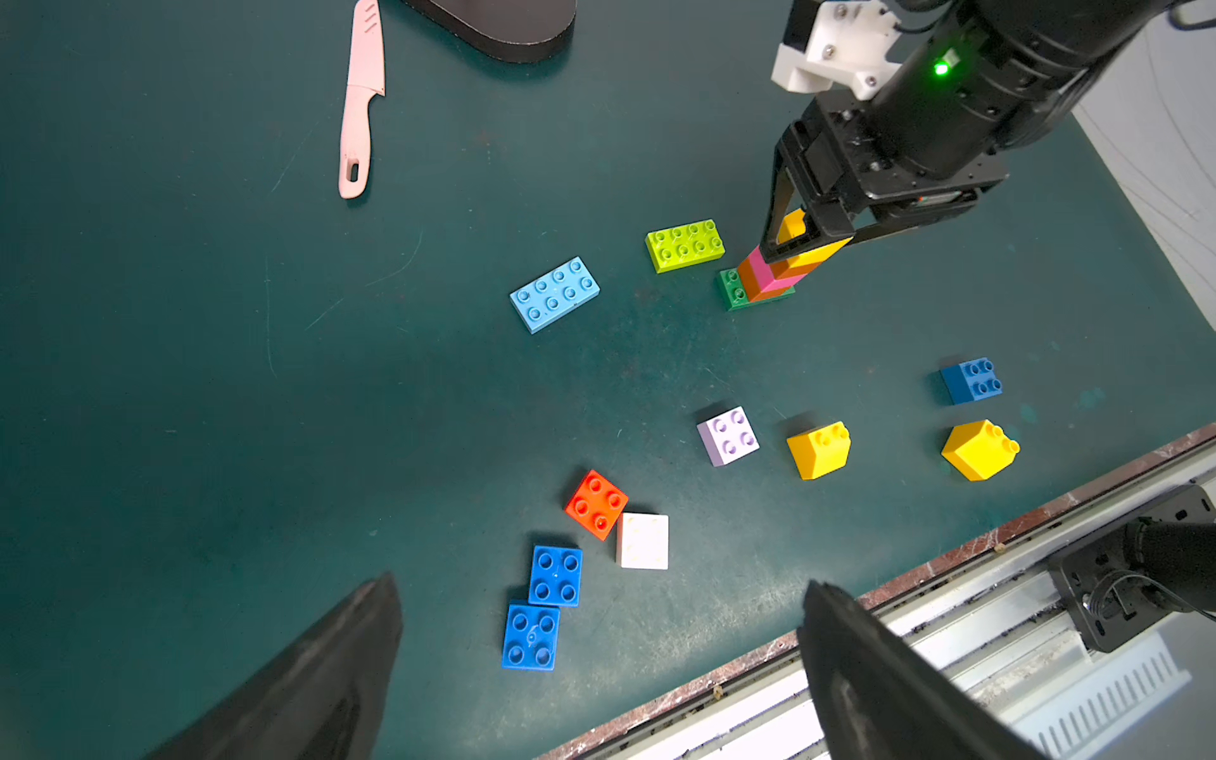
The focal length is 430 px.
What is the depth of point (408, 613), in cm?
26.1
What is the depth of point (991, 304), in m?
0.403
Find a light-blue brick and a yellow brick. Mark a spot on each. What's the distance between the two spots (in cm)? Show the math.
Light-blue brick: at (546, 299), depth ≈ 32.1 cm
Yellow brick: at (981, 449), depth ≈ 33.3 cm
Gap across the image ≈ 35.6 cm
Depth gap = 33.3 − 32.1 = 1.2 cm
Total distance = √(gap across the image² + depth gap²) = √(35.6² + 1.2²) = 35.6 cm
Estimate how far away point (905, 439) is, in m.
0.350
